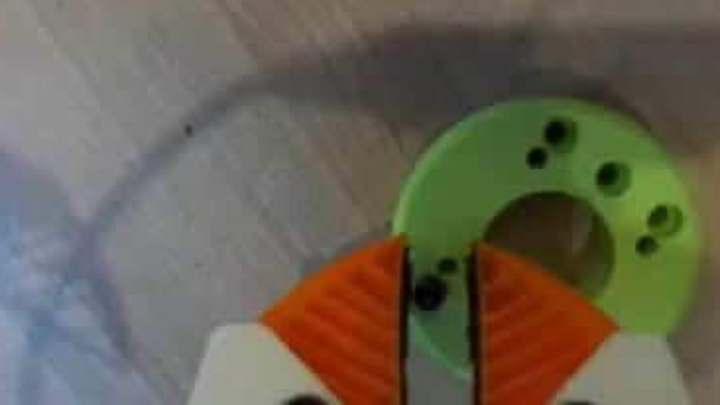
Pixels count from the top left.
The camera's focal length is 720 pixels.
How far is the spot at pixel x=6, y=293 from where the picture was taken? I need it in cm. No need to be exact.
roughly 24 cm

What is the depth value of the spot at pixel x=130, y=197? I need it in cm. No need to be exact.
roughly 23 cm

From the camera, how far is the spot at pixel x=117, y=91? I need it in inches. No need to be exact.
roughly 9 in

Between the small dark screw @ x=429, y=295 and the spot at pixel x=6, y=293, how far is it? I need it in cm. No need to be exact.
roughly 14 cm

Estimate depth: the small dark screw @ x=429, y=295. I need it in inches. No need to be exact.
roughly 8 in

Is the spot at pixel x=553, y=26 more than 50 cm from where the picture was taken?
no

